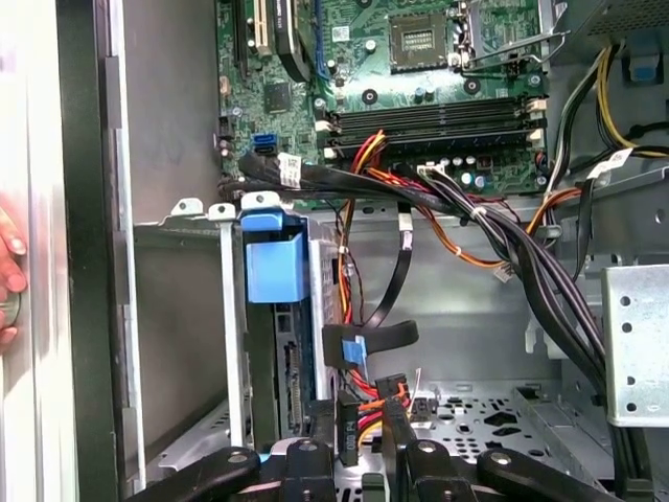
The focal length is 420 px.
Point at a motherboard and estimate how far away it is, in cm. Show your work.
Pixel: (319, 73)
Endpoints: (221, 97), (544, 97)
Size in pixels = 544 − 221 = 323 px
True size ≈ 23.9 cm
Depth = focal length × true size / size in pixels = 420 × 23.9 / 323 = 31.1 cm
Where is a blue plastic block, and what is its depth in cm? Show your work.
Pixel: (277, 279)
Endpoints: (274, 242), (279, 302)
Size in pixels = √((279 − 274)² + (302 − 242)²) = 60 px
True size ≈ 2.6 cm
Depth = focal length × true size / size in pixels = 420 × 2.6 / 60 = 18.2 cm
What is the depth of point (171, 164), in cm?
25.5
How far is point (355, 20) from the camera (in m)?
0.313
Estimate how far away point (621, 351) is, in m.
0.155
